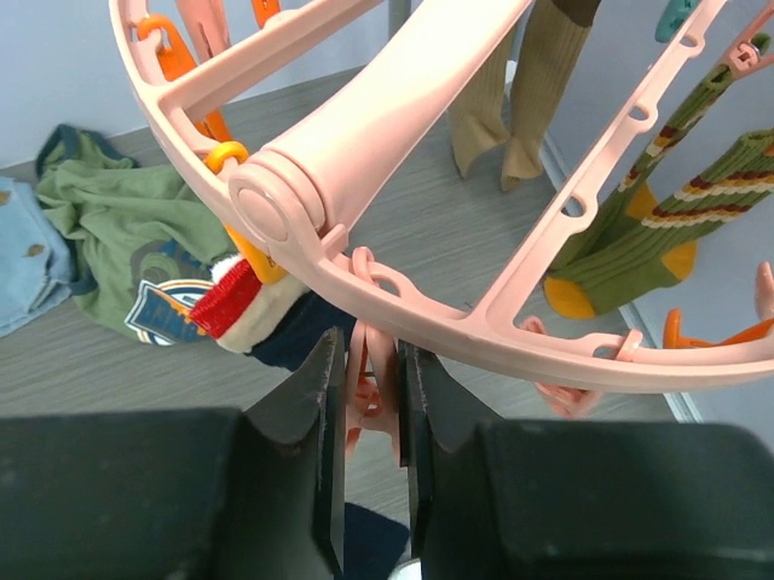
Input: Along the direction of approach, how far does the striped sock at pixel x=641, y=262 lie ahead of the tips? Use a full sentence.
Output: For the fingertips to be even with the striped sock at pixel x=641, y=262, the arm must advance 0.222 meters.
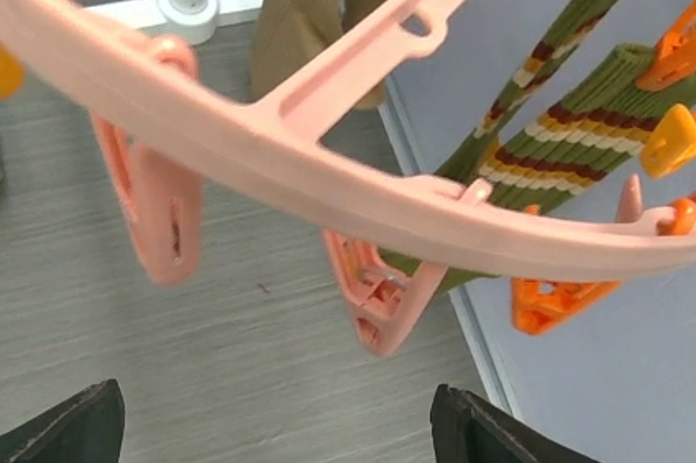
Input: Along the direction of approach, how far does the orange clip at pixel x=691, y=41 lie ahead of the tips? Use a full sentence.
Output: For the fingertips to be even with the orange clip at pixel x=691, y=41, the arm must advance 0.203 meters.
